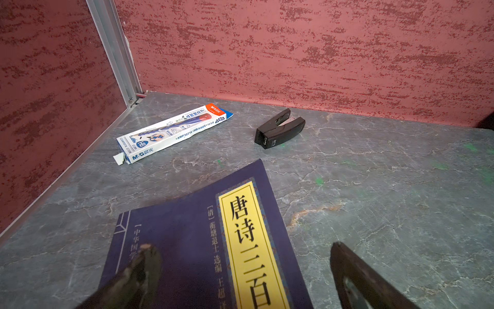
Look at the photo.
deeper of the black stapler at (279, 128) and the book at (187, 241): black stapler
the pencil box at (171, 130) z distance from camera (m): 0.29
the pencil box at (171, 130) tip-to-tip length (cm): 19
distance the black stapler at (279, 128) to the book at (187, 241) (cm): 23
